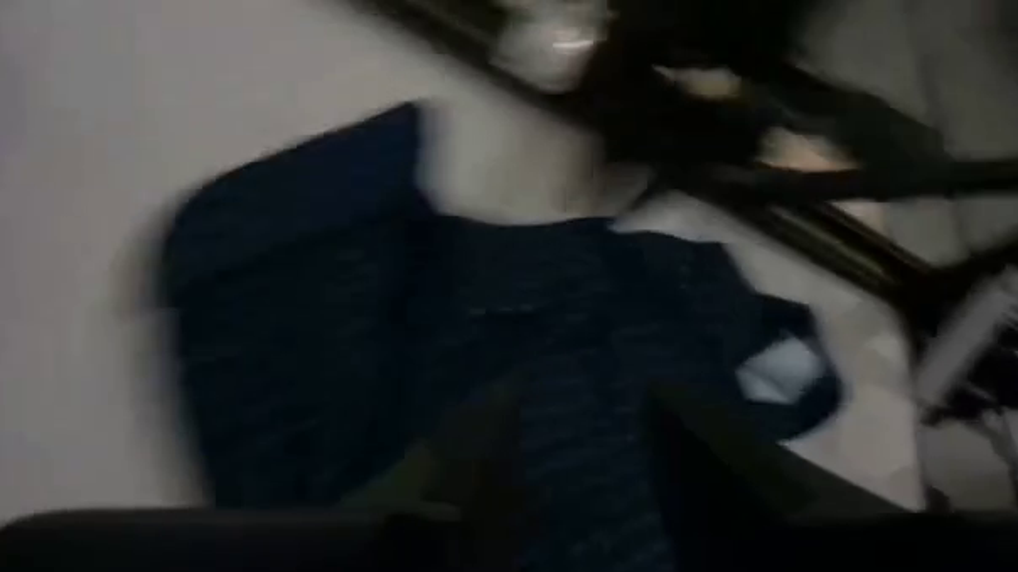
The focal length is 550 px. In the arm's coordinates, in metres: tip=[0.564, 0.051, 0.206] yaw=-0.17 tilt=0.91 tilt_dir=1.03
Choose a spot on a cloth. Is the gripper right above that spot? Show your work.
Cloth: at (361, 304)
Where the gripper would land: (402, 514)
Offset right in the picture ~ -0.034 m
Offset up in the picture ~ 0.104 m
Picture right, in the arm's axes = (cos(yaw), sin(yaw)) = (cos(-0.17), sin(-0.17)) = (0.986, -0.169)
Picture up, in the arm's axes = (-sin(yaw), cos(yaw)) = (0.169, 0.986)
Move = offset right * picture right + offset up * picture up = -0.034 * (0.986, -0.169) + 0.104 * (0.169, 0.986) = (-0.016, 0.108) m
Goal = tip + move = (0.564, 0.051) + (-0.016, 0.108) = (0.548, 0.159) m
Length of the move = sqrt((-0.016)**2 + 0.108**2) = 0.109 m
Lined up (within 0.02 m)? 0.109 >= 0.02, so no
